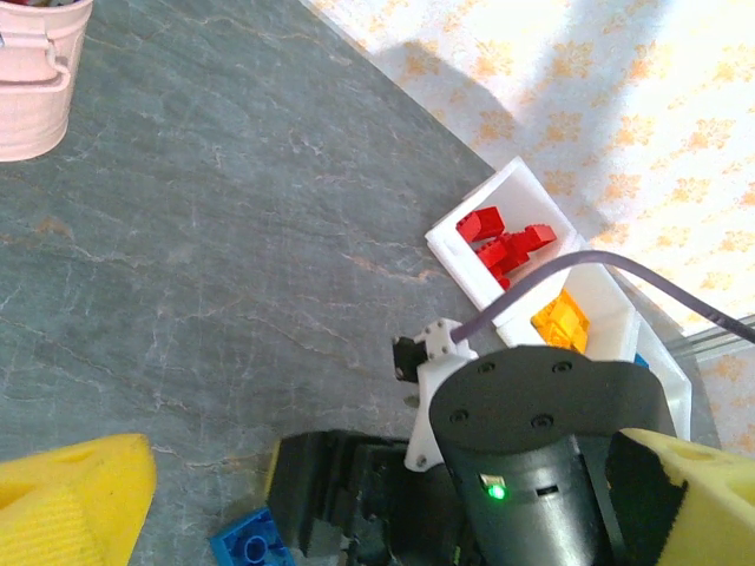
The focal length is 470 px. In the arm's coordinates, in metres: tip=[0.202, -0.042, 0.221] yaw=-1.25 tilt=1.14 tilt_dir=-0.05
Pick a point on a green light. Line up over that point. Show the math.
Green light: at (497, 492)
Going straight down, the gripper lands at: (125, 525)
Gap right in the picture ≈ 0.057 m
Gap up in the picture ≈ -0.001 m
Picture right, in the arm's axes = (cos(yaw), sin(yaw)) = (cos(-1.25), sin(-1.25)) = (0.315, -0.949)
Picture up, in the arm's axes = (-sin(yaw), cos(yaw)) = (0.949, 0.315)
Move = gap right × picture right + gap up × picture up = 0.057 × (0.315, -0.949) + (-0.001) × (0.949, 0.315) = (0.017, -0.054) m
Target = tip + move = (0.202, -0.042) + (0.017, -0.054) = (0.219, -0.096) m
Distance to move = √(0.017² + (-0.054)²) = 0.057 m
Lined up to begin with (within 0.02 m)? 0.057 ≥ 0.02, so no
